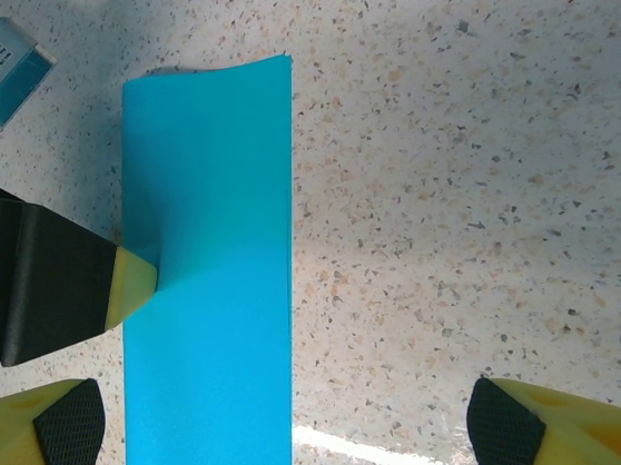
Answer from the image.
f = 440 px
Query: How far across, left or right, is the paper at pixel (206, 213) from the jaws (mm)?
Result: Estimate: 37mm to the left.
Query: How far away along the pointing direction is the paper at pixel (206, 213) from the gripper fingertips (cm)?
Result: It's 12.6cm.
